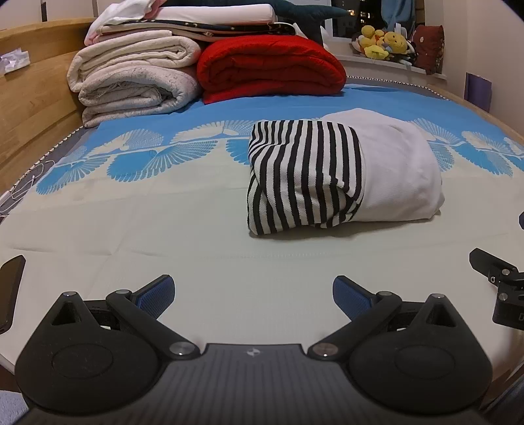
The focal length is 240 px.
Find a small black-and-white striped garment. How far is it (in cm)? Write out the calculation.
Position in the image: (306, 164)
Edges: (250, 177), (363, 175)
Size in pixels = sqrt((363 - 250)**2 + (177 - 175)**2) = 113 px
True size ~ 14.1 cm
Distance = focal length * true size / size in pixels = 240 * 14.1 / 113 = 29.9 cm
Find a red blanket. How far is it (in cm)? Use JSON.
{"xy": [246, 65], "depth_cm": 76.4}
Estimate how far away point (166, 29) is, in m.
0.71
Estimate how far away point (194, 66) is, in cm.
83.0
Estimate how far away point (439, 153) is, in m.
0.46
